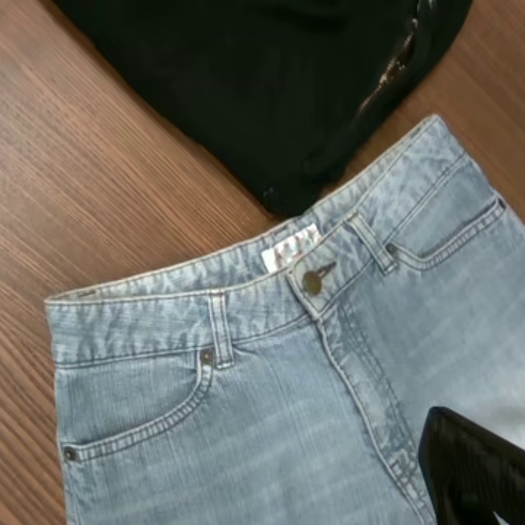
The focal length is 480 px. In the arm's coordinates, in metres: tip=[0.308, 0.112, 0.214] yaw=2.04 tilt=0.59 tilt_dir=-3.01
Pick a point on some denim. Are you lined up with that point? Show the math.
Denim: at (251, 381)
Where the gripper would land: (120, 345)
Gap right in the picture ≈ 0.092 m
Gap up in the picture ≈ -0.026 m
Picture right, in the arm's axes = (cos(yaw), sin(yaw)) = (cos(2.04), sin(2.04)) = (-0.452, 0.892)
Picture up, in the arm's axes = (-sin(yaw), cos(yaw)) = (-0.892, -0.452)
Move = gap right * picture right + gap up * picture up = 0.092 * (-0.452, 0.892) + (-0.026) * (-0.892, -0.452) = (-0.018, 0.094) m
Target = tip + move = (0.308, 0.112) + (-0.018, 0.094) = (0.290, 0.206) m
Length of the move = sqrt((-0.018)^2 + 0.094^2) = 0.096 m
Lined up (within 0.02 m)? 0.096 >= 0.02, so no
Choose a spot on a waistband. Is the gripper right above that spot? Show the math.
Waistband: at (206, 304)
Where the gripper would land: (120, 345)
Gap right in the picture ≈ 0.059 m
Gap up in the picture ≈ 0.027 m
Picture right, in the arm's axes = (cos(yaw), sin(yaw)) = (cos(2.04), sin(2.04)) = (-0.452, 0.892)
Picture up, in the arm's axes = (-sin(yaw), cos(yaw)) = (-0.892, -0.452)
Move = gap right * picture right + gap up * picture up = 0.059 * (-0.452, 0.892) + 0.027 * (-0.892, -0.452) = (-0.051, 0.040) m
Target = tip + move = (0.308, 0.112) + (-0.051, 0.040) = (0.257, 0.152) m
Length of the move = sqrt((-0.051)^2 + 0.040^2) = 0.065 m
Lined up (within 0.02 m)? 0.065 >= 0.02, so no
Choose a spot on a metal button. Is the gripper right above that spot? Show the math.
Metal button: at (309, 277)
Where the gripper would land: (120, 345)
Gap right in the picture ≈ 0.135 m
Gap up in the picture ≈ 0.047 m
Picture right, in the arm's axes = (cos(yaw), sin(yaw)) = (cos(2.04), sin(2.04)) = (-0.452, 0.892)
Picture up, in the arm's axes = (-sin(yaw), cos(yaw)) = (-0.892, -0.452)
Move = gap right * picture right + gap up * picture up = 0.135 * (-0.452, 0.892) + 0.047 * (-0.892, -0.452) = (-0.103, 0.099) m
Target = tip + move = (0.308, 0.112) + (-0.103, 0.099) = (0.205, 0.211) m
Length of the move = sqrt((-0.103)^2 + 0.099^2) = 0.143 m
Lined up (within 0.02 m)? 0.143 >= 0.02, so no
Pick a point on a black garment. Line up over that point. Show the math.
Black garment: at (261, 72)
Where the gripper would land: (120, 345)
Gap right in the picture ≈ 0.086 m
Gap up in the picture ≈ 0.182 m
Picture right, in the arm's axes = (cos(yaw), sin(yaw)) = (cos(2.04), sin(2.04)) = (-0.452, 0.892)
Picture up, in the arm's axes = (-sin(yaw), cos(yaw)) = (-0.892, -0.452)
Move = gap right * picture right + gap up * picture up = 0.086 * (-0.452, 0.892) + 0.182 * (-0.892, -0.452) = (-0.201, -0.006) m
Target = tip + move = (0.308, 0.112) + (-0.201, -0.006) = (0.107, 0.106) m
Length of the move = sqrt((-0.201)^2 + (-0.006)^2) = 0.201 m
Lined up already (within 0.02 m)? 0.201 >= 0.02, so no
